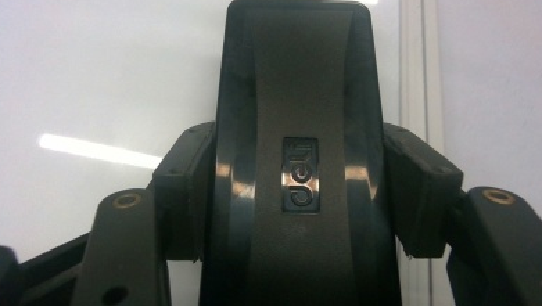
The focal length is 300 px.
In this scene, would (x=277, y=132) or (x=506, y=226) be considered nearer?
(x=506, y=226)

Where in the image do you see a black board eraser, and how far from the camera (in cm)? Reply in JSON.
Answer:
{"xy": [297, 100], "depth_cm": 8.6}

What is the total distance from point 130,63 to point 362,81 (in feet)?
0.326

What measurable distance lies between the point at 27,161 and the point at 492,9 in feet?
0.757

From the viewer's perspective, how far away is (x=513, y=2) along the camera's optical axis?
0.161 meters

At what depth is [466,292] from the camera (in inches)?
2.47

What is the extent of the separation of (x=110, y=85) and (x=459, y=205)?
0.132 m

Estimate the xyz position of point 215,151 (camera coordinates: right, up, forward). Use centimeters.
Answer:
(-1.5, 0.0, 8.3)

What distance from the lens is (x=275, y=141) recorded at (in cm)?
8.2

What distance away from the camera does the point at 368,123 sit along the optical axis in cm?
8.4

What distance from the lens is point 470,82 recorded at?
0.462ft

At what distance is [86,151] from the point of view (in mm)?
117

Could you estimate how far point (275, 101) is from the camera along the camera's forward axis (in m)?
0.086

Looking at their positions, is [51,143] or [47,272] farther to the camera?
[51,143]

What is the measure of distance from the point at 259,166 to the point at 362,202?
0.028m

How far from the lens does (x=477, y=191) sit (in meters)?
0.067

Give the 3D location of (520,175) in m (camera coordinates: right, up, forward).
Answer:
(0.105, -0.009, 0.126)

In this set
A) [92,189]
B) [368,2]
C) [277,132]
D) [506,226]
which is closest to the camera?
[506,226]
